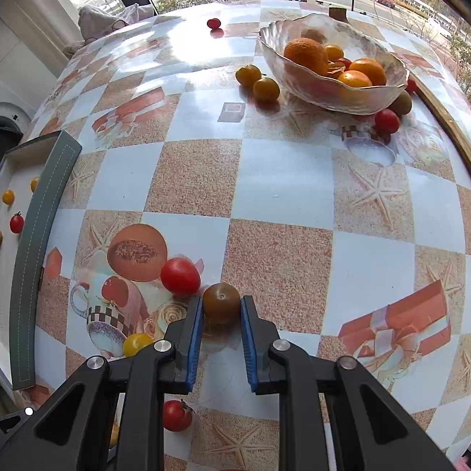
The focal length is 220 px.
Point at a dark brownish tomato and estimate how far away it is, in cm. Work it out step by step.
Position in the image: (220, 301)
Edges: (221, 282), (221, 325)
Span in pixels = 325 − 282 = 43 px
True span ≈ 2.4 cm
Distance from the camera = focal length × true span / span in pixels = 220 × 2.4 / 43 = 12.3 cm
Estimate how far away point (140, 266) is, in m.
0.151
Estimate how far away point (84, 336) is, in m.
0.152
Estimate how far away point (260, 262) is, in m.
0.133
